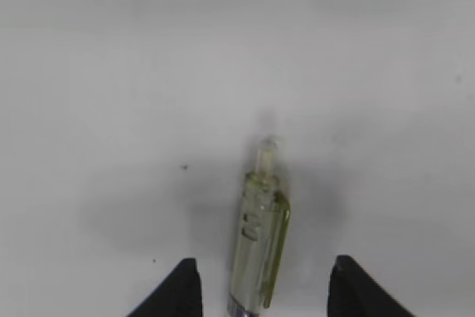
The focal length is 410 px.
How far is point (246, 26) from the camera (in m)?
0.115
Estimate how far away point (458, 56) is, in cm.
11.5
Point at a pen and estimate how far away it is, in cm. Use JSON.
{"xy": [261, 225], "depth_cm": 12.6}
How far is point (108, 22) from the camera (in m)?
0.117
